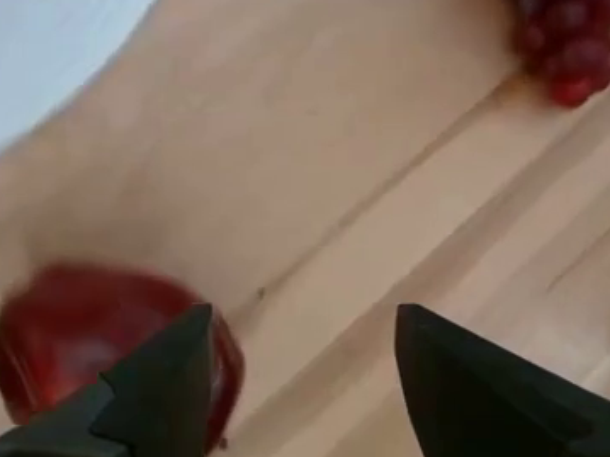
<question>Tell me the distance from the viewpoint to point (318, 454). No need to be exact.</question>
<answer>28cm.</answer>
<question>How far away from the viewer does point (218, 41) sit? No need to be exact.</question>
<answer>23cm.</answer>
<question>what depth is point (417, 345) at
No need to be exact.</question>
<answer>9cm.</answer>
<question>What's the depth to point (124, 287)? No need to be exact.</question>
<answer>19cm.</answer>
